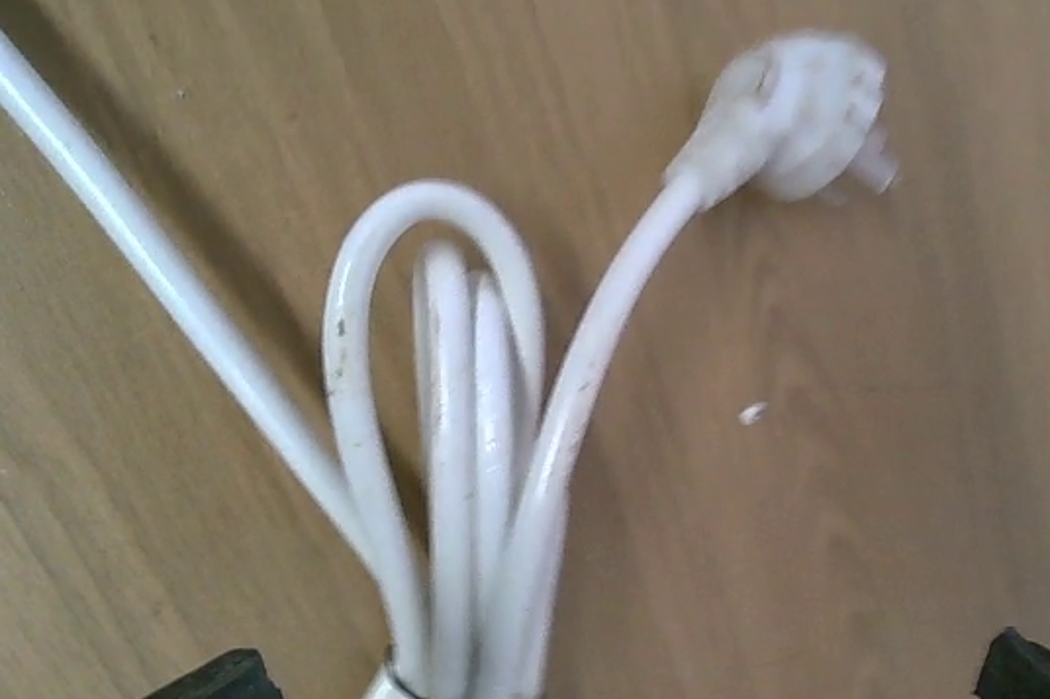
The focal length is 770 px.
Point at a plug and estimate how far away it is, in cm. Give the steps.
Pixel: (790, 114)
Edges: (768, 39), (784, 199)
Size in pixels = sqrt((784 - 768)^2 + (199 - 39)^2) = 161 px
Actual size: about 3.2 cm
Depth = focal length * actual size / size in pixels = 770 * 3.2 / 161 = 15.3 cm
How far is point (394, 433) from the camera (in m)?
0.163
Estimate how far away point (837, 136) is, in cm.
15.8
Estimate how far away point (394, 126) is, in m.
0.153
